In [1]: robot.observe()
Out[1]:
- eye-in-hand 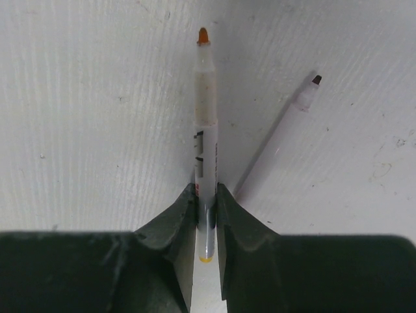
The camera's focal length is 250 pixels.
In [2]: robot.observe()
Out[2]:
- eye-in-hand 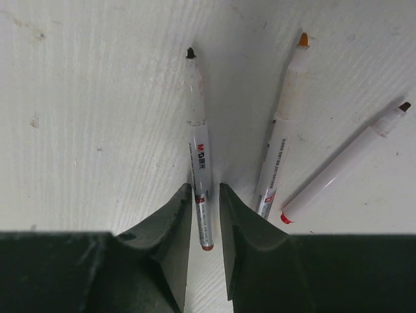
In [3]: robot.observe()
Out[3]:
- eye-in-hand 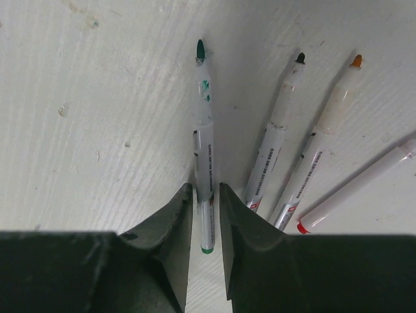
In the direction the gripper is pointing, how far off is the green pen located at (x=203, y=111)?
12 mm

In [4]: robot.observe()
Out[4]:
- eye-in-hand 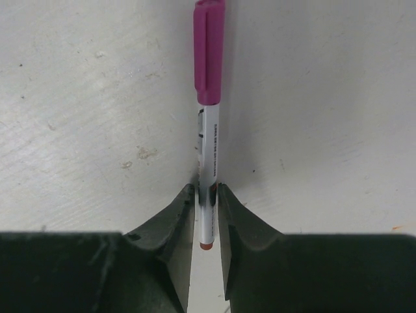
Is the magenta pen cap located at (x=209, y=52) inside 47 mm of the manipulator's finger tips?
no

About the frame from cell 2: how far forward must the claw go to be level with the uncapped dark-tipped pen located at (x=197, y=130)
8 mm

